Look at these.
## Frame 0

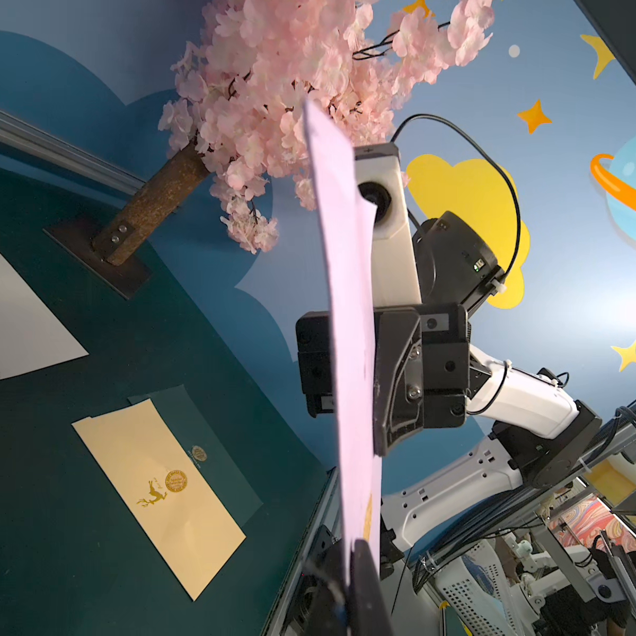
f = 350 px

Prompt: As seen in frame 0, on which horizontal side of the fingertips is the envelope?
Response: Left.

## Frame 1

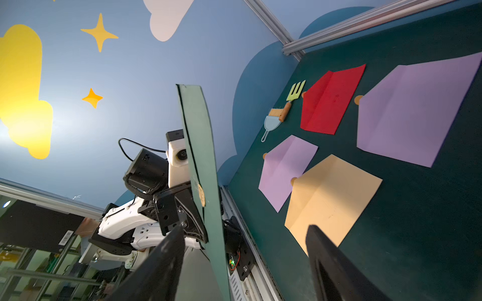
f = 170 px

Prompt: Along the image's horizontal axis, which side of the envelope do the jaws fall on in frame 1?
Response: Left.

